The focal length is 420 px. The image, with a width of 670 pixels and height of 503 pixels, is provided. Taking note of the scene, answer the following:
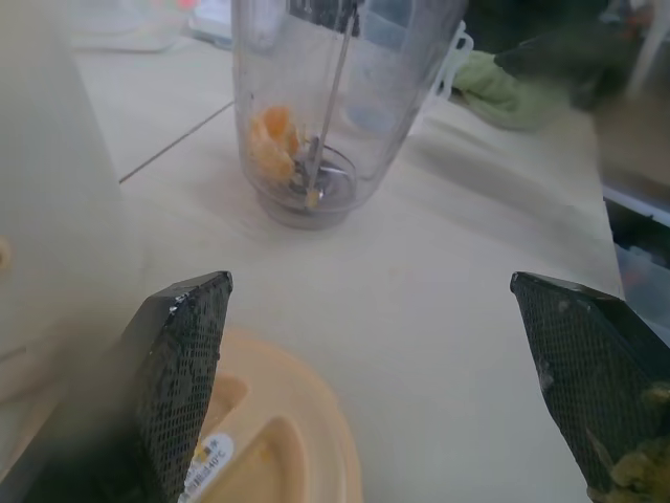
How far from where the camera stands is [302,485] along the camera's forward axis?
160mm

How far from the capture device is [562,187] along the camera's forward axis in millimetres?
440

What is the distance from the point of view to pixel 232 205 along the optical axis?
298 mm

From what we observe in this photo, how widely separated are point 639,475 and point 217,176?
0.994 ft

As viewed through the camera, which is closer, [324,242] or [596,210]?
[324,242]

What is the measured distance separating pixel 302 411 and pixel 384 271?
12.9 centimetres

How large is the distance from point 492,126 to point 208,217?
0.39m

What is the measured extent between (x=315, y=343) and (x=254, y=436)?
74mm

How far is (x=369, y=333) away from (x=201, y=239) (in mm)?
124

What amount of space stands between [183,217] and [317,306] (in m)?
0.11

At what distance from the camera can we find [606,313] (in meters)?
0.07

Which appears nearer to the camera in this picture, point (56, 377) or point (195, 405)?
point (195, 405)

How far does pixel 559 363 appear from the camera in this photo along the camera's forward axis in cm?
7.9

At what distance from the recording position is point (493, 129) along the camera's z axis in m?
0.50

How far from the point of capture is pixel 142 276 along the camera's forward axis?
0.24m

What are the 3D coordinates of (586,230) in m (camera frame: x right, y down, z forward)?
(0.242, -0.022, 0.389)

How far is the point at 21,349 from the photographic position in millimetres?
159

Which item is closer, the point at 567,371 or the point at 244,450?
the point at 567,371

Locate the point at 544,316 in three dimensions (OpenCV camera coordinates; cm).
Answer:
(4.4, 1.3, 8.4)

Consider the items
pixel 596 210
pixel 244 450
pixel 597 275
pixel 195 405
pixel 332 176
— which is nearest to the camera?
pixel 195 405

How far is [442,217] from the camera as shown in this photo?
1.128ft

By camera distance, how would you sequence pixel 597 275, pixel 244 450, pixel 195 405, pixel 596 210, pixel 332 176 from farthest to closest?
pixel 596 210, pixel 597 275, pixel 332 176, pixel 244 450, pixel 195 405

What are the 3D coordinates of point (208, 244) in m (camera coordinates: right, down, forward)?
(-0.081, -0.006, 0.268)
